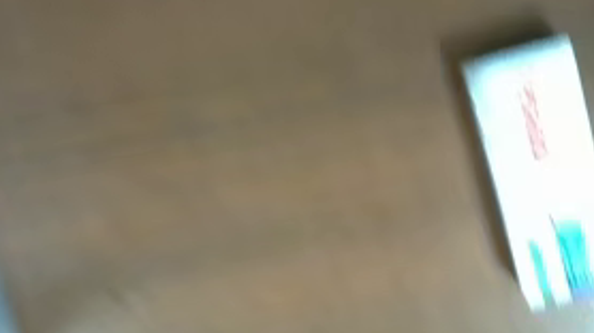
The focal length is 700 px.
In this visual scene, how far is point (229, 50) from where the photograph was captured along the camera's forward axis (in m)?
0.361

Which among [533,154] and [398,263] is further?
[398,263]

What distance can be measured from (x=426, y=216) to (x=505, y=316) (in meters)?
0.073

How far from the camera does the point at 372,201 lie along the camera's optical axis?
0.365 meters

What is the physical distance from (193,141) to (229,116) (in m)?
0.023

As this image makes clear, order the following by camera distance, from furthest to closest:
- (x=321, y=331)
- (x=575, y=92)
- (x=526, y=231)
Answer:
(x=321, y=331)
(x=526, y=231)
(x=575, y=92)

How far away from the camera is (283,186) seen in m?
0.371

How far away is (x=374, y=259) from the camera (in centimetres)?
37.1

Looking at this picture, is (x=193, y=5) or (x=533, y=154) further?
(x=193, y=5)

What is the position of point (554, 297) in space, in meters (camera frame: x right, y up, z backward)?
(0.136, -0.070, -0.347)

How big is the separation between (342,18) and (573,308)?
198mm

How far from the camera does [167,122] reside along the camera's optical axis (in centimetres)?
37.4

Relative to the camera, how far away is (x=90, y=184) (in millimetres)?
387

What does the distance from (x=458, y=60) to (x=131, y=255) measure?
0.201 metres

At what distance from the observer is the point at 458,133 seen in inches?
13.77

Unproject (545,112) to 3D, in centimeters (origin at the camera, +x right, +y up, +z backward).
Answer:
(11.9, 2.6, -31.9)

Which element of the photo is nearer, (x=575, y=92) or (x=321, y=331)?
(x=575, y=92)

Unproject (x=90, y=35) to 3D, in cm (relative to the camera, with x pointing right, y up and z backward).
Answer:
(-9.8, 6.4, -37.1)

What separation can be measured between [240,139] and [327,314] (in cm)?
10.6

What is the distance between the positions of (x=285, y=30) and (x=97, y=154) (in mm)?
117

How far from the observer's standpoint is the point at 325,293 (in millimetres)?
379

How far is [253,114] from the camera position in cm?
36.5

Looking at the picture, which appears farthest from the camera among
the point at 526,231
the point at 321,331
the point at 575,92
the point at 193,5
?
the point at 321,331
